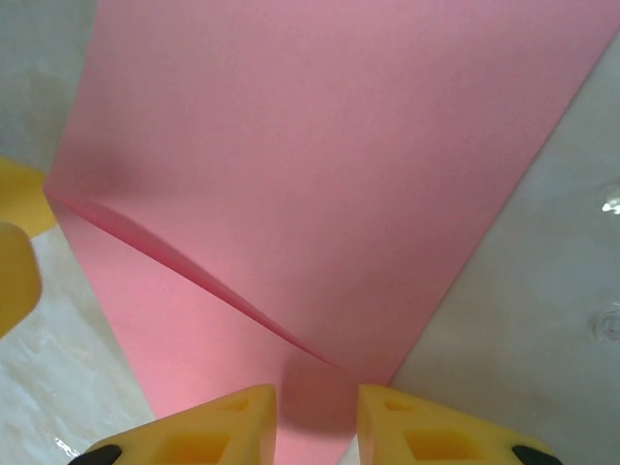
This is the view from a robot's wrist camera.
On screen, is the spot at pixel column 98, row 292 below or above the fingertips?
above
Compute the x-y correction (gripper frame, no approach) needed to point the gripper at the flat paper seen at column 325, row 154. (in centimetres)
0.2 cm to the right, then 5.3 cm up
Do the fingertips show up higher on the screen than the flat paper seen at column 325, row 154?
no
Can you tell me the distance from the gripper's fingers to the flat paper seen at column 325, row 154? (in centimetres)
about 5.6 cm
